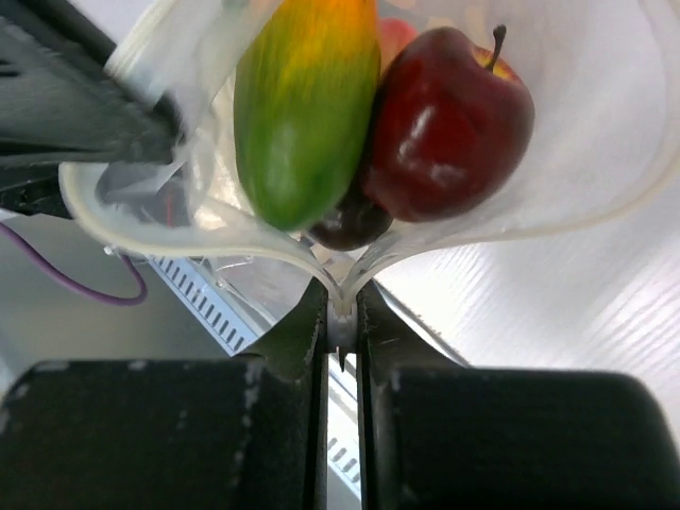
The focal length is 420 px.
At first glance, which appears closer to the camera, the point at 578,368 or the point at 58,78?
the point at 58,78

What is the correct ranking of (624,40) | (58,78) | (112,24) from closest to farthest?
1. (58,78)
2. (624,40)
3. (112,24)

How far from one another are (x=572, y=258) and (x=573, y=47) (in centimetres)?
12.6

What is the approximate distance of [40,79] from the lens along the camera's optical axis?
115 millimetres

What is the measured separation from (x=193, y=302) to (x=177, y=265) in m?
0.04

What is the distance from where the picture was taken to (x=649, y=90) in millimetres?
231

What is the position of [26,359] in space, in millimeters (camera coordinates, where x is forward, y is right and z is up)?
(556, -432, -138)

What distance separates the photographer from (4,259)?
21.92 inches

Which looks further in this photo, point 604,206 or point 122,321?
point 122,321

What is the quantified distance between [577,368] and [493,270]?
0.268 ft

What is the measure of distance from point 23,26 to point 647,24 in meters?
0.28

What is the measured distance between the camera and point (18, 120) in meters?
0.12

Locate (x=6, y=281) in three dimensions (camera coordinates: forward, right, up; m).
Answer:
(0.554, -0.456, -0.032)

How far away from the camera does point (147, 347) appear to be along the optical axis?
45.0 centimetres

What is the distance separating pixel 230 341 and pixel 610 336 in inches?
12.39

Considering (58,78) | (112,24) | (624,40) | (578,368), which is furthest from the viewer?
(112,24)

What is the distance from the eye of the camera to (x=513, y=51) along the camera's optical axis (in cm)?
24.9

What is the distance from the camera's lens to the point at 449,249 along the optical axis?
299 mm

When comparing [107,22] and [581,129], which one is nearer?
[581,129]

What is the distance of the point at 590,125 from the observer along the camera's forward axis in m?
0.25

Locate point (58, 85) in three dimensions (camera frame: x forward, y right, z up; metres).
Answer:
(0.116, -0.081, 0.049)

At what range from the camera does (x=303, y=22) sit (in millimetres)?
162

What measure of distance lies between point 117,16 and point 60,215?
0.727 ft
